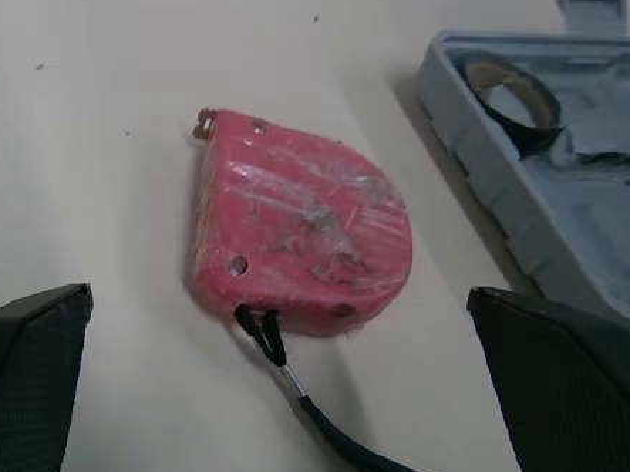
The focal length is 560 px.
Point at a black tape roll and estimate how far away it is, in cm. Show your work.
Location: (484, 70)
Edges: (480, 53), (551, 144)
Span in the image = sqrt((551 - 480)**2 + (144 - 53)**2) = 115 px
Actual span ~ 4.1 cm
Distance = focal length * actual span / span in the image = 560 * 4.1 / 115 = 20.0 cm
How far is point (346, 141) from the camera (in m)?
0.181
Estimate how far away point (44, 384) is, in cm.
8.0
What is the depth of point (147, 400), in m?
0.120
